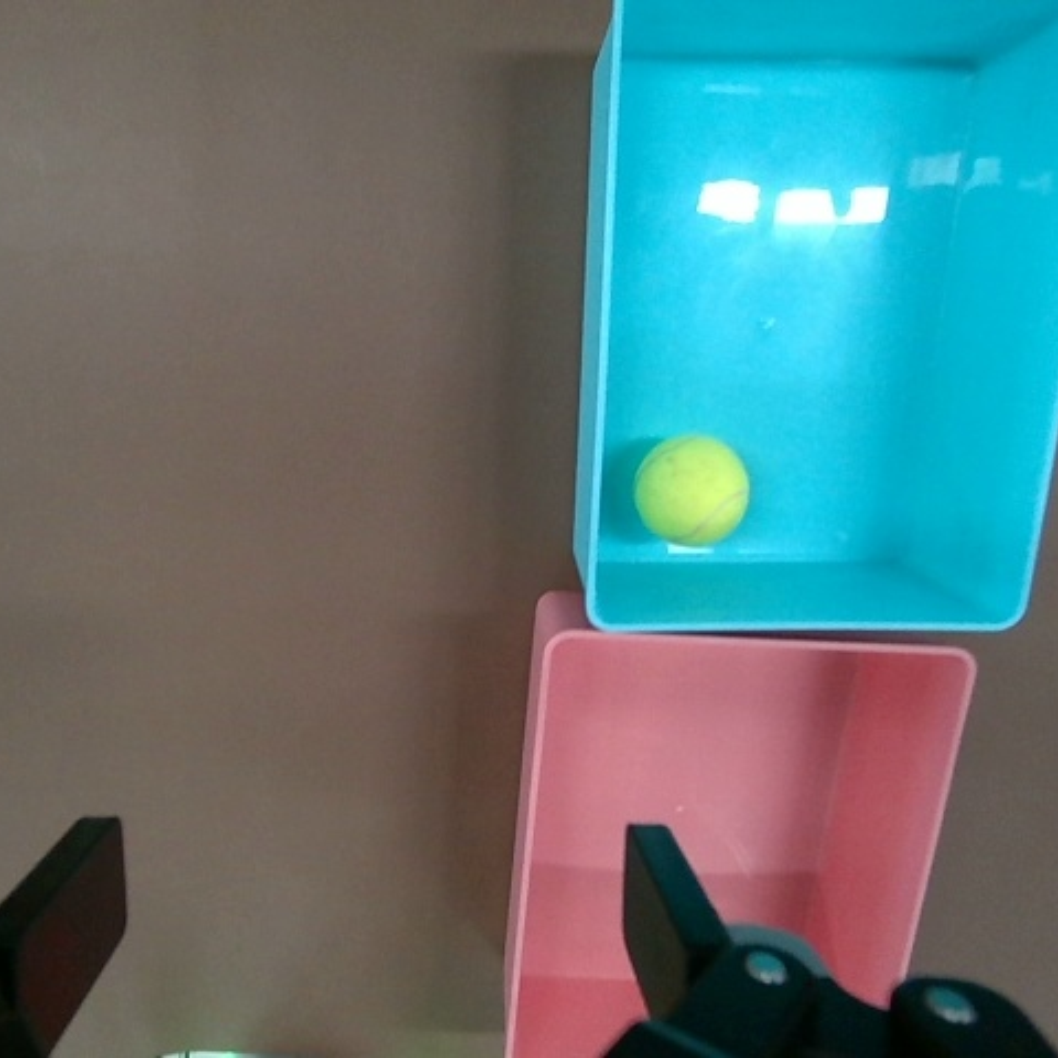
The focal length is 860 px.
1. Which way should the camera pan to push the blue bin seen at (845, 197) out of the frame as quickly as possible: left or right?
Left
2. Imagine arms parked at each side of the frame. Which arm, left or right, would need to stretch more to reach the blue bin seen at (845, 197)?
Left
